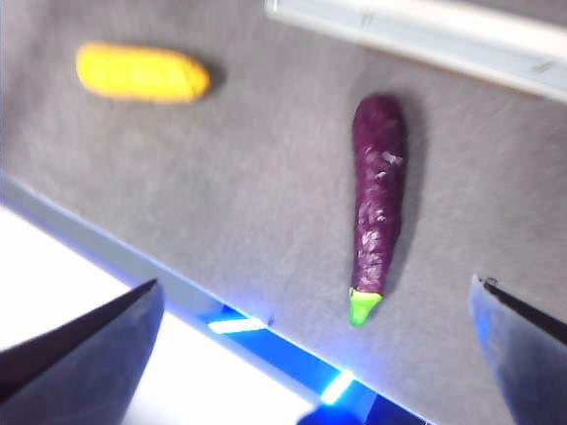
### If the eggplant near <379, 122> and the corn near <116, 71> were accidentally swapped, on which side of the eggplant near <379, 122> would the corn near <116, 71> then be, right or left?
right

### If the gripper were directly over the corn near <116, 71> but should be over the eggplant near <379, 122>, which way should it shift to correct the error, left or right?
right

